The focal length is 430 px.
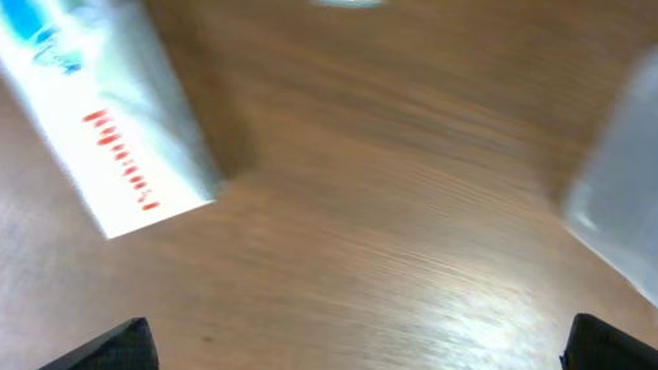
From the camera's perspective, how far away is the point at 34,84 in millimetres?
174

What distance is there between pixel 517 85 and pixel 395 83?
0.07 m

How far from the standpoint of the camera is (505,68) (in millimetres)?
215

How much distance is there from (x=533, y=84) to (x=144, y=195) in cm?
20.0

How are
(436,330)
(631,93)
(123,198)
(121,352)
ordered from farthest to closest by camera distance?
(436,330) → (631,93) → (123,198) → (121,352)

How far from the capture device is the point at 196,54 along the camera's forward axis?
206 mm

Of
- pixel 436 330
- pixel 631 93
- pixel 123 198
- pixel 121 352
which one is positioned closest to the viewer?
pixel 121 352

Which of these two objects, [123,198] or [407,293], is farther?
[407,293]

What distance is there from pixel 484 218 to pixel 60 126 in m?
0.21

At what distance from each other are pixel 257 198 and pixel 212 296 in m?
0.07

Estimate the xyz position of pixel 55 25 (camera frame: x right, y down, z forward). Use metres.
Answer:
(-0.101, -0.060, 0.167)

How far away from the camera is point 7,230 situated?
228mm

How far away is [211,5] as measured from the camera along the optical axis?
0.20m

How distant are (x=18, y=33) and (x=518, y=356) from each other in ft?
1.03

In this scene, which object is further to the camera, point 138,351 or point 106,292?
point 106,292

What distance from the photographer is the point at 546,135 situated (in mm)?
227

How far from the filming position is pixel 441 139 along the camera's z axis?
0.22m

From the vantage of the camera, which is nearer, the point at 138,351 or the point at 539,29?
the point at 138,351

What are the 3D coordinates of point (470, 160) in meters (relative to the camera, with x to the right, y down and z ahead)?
(0.078, -0.014, 0.229)

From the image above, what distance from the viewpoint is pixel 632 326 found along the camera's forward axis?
271mm

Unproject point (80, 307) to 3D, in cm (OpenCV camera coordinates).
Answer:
(-13.6, 6.8, 24.3)

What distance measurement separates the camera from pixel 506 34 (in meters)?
0.21

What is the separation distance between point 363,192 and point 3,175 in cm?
17.7
